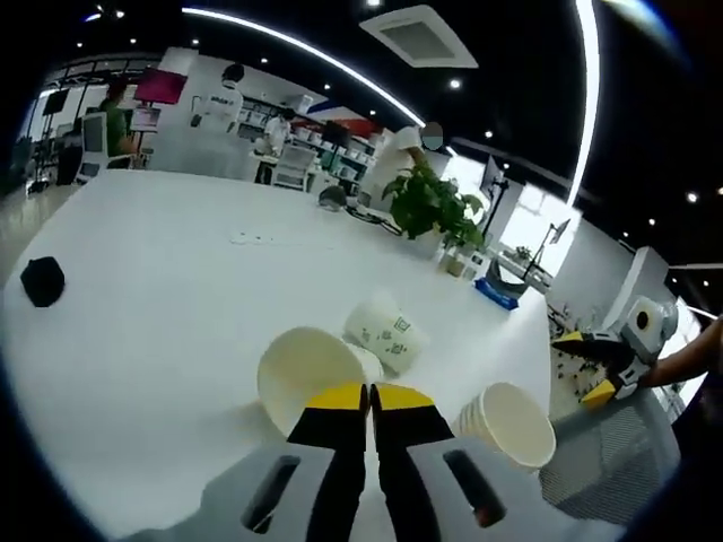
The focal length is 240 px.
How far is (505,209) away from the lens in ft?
16.24

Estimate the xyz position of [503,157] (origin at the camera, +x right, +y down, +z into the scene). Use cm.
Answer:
(303.2, -250.0, 427.3)

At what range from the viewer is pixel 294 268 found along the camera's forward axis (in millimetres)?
405

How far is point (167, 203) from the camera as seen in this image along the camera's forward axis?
16.20 inches

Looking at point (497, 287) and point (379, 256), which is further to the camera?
point (497, 287)

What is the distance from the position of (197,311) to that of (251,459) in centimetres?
23.4

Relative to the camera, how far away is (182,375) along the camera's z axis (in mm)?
146

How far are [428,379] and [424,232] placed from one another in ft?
1.94

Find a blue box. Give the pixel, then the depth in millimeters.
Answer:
(497, 294), 721 millimeters

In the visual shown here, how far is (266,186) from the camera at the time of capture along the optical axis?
930 millimetres

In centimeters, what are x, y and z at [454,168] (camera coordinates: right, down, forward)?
(230.4, -265.6, 560.1)

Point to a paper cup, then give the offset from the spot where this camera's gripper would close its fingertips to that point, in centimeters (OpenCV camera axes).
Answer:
[307,373], offset (-3.2, 1.0, 0.3)

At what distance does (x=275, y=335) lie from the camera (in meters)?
0.25

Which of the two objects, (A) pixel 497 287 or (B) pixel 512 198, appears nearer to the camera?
(A) pixel 497 287

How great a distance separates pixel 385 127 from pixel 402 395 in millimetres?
6765

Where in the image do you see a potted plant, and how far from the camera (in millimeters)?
(430, 203), 694 millimeters

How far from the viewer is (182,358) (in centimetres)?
16.0

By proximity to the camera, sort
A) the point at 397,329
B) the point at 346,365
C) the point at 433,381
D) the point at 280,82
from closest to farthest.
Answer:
the point at 346,365 < the point at 397,329 < the point at 433,381 < the point at 280,82

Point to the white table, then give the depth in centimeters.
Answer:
(171, 315), 19.1 centimeters

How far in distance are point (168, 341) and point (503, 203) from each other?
20.334 feet

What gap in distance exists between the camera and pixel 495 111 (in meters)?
3.00
